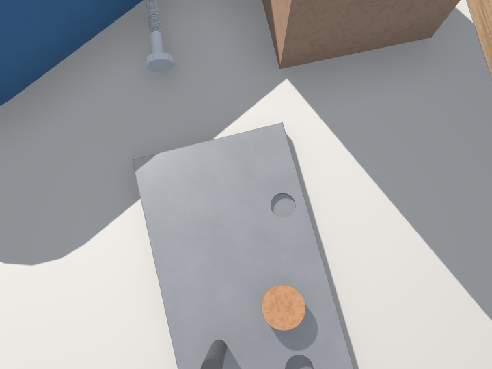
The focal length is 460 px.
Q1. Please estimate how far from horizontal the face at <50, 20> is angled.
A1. 90 deg

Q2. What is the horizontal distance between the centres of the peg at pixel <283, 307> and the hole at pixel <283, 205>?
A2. 0.06 m

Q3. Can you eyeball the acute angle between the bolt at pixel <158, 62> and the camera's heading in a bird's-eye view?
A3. 10 deg

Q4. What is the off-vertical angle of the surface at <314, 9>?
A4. 0 deg

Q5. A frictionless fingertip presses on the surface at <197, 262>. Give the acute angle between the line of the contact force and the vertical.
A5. 0 deg

